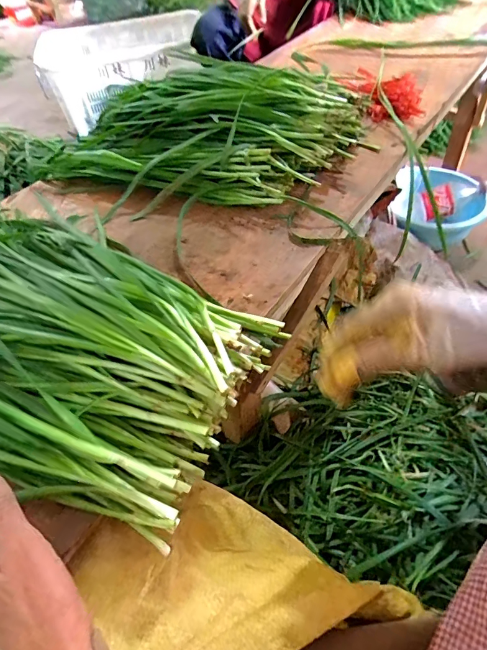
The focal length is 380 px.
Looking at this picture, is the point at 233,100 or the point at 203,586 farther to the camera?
the point at 233,100

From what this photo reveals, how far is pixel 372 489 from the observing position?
1.877 ft

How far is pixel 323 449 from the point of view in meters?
0.609

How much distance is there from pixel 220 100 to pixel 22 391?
44.0 centimetres

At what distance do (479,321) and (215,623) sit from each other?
0.271m

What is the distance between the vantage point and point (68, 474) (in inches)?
10.49

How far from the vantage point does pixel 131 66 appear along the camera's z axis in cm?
130.6

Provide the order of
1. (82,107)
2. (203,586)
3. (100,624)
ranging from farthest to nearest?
1. (82,107)
2. (203,586)
3. (100,624)

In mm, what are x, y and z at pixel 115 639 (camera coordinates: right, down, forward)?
(-84, 207, 252)

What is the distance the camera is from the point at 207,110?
513 millimetres

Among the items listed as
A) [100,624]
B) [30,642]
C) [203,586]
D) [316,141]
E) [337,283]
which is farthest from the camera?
[337,283]

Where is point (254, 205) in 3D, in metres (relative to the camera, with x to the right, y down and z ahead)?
(0.014, -0.159, 0.511)

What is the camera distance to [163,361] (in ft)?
0.868

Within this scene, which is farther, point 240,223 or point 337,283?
point 337,283

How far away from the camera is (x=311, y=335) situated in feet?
2.673

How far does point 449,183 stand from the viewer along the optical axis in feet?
3.518

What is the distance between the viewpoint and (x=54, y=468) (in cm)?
27.0

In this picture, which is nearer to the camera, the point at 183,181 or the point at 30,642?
the point at 30,642

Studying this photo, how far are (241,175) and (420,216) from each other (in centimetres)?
70.0

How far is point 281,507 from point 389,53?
0.934 m

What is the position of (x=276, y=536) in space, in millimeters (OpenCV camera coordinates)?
(36, 233, 422)

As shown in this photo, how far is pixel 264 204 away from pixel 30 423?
0.373 metres

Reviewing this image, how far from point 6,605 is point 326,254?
1.372 ft
